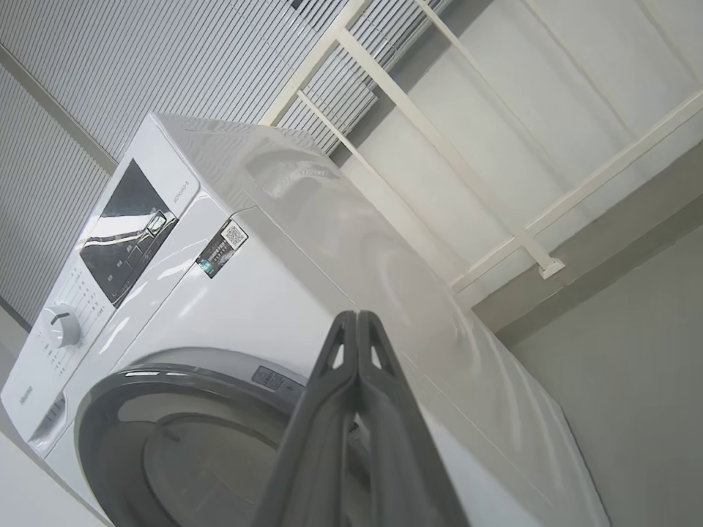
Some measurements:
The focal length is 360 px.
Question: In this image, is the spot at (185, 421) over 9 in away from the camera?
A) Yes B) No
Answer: A

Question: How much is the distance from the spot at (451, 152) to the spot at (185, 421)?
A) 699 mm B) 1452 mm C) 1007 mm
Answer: C

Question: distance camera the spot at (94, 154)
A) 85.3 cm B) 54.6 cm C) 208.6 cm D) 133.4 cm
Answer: D

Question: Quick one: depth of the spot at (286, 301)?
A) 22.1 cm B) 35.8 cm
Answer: B

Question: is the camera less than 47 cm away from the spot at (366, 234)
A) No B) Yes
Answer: A

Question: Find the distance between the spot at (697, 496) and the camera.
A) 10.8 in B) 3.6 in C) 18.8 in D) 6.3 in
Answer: C

